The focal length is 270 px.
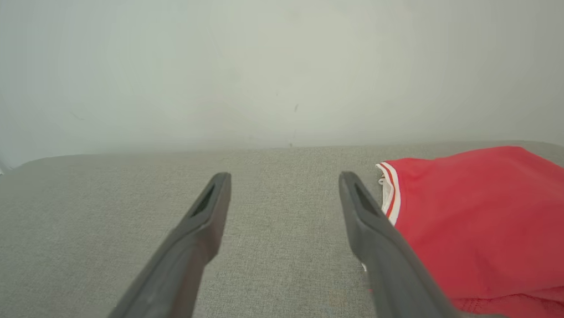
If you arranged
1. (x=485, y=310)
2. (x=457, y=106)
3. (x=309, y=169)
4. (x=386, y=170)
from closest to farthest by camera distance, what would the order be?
(x=485, y=310) → (x=386, y=170) → (x=309, y=169) → (x=457, y=106)

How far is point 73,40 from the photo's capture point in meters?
0.538

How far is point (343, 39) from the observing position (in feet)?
1.419

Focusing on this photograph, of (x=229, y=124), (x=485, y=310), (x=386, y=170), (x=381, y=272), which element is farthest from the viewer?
(x=229, y=124)

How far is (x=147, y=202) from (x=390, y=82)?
420 mm

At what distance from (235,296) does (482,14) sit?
1.589 ft

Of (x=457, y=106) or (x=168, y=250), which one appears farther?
(x=457, y=106)

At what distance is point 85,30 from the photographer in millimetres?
519

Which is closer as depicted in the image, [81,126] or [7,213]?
[7,213]

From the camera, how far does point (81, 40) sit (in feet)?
1.757

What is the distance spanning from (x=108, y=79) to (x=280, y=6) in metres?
0.404

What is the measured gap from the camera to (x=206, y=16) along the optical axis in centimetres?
45.6

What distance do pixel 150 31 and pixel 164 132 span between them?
0.743 ft

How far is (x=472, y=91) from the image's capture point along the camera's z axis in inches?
17.28

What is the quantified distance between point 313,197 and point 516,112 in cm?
40.6

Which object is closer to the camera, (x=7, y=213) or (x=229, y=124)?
(x=7, y=213)

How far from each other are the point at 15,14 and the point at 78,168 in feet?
1.161

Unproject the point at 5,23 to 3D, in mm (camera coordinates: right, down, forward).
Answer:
(-571, -280, 545)

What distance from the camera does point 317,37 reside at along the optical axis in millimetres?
440

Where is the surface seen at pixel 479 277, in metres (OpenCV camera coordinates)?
(0.142, 0.085, 0.190)

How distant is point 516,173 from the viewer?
0.231 metres

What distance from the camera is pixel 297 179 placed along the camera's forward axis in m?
0.354

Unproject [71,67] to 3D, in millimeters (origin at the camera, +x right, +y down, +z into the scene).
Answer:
(-448, -195, 581)
